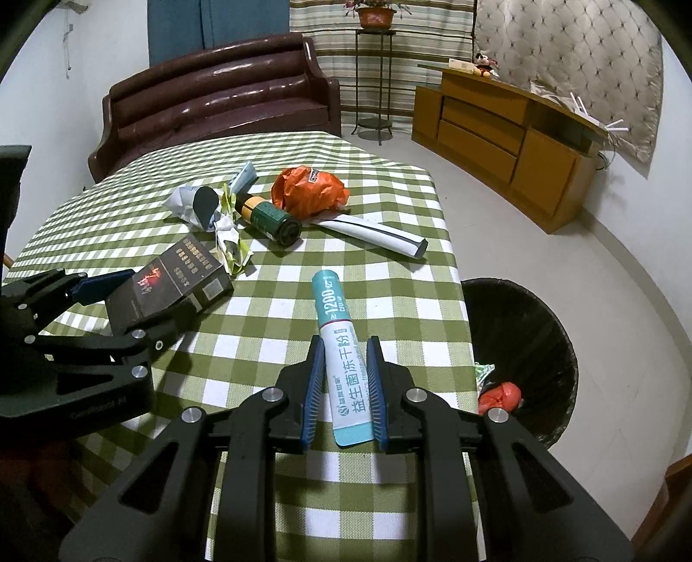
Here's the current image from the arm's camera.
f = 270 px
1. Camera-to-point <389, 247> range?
6.5 inches
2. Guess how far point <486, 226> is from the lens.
44.9 inches
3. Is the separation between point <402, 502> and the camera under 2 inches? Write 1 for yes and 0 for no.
0
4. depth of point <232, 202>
7.8 inches
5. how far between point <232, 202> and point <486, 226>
48.3 inches
